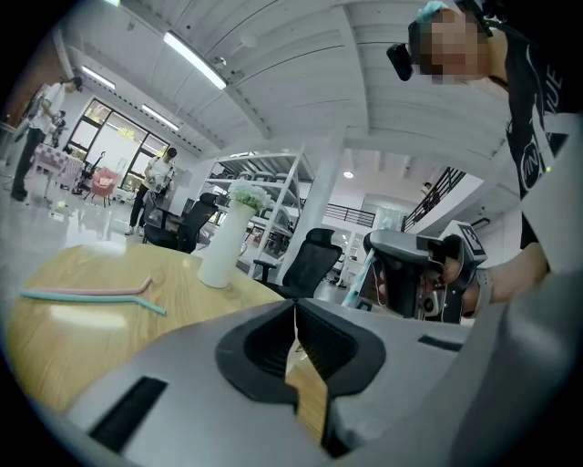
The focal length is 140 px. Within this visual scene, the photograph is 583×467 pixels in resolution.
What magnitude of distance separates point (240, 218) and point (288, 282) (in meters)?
1.111

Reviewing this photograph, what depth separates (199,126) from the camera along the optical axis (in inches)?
108.97

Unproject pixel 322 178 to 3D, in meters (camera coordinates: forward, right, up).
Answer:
(1.760, 0.394, 0.721)

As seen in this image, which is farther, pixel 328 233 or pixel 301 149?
pixel 301 149

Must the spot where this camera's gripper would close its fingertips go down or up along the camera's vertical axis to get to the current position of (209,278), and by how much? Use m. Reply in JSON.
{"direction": "down", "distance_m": 0.069}

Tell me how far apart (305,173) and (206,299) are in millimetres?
1866

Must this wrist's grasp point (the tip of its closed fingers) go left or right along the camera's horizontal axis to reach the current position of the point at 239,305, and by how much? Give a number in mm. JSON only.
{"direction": "left", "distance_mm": 142}

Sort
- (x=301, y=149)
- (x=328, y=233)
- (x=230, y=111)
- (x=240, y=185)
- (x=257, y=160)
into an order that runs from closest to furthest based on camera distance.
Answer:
(x=240, y=185)
(x=328, y=233)
(x=301, y=149)
(x=257, y=160)
(x=230, y=111)

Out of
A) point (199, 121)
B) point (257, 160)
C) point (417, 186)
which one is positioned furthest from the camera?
point (417, 186)

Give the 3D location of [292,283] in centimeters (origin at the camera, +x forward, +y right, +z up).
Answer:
(125.6, 0.2, -48.7)

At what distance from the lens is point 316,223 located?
1724 millimetres

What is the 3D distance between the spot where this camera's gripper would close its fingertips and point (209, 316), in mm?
226

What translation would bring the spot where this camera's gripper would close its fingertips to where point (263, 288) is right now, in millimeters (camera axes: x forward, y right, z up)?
(372, -115, -157)

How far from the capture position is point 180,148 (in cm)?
363.5

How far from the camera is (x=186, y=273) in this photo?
32.5 centimetres

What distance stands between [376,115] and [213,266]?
2.456 m

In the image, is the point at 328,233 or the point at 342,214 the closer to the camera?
the point at 328,233

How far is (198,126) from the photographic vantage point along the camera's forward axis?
2.749m

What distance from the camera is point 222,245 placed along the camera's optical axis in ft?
1.091

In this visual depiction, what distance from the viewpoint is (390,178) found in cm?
614.5

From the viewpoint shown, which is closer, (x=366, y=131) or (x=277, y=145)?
(x=366, y=131)

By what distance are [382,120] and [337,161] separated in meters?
0.940

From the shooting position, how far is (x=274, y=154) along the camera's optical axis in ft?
5.381

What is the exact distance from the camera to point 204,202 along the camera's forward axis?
1.646 m

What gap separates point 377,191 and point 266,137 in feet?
21.907

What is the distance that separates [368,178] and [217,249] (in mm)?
8294

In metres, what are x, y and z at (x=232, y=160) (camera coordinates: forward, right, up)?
(2.127, -1.041, 1.249)
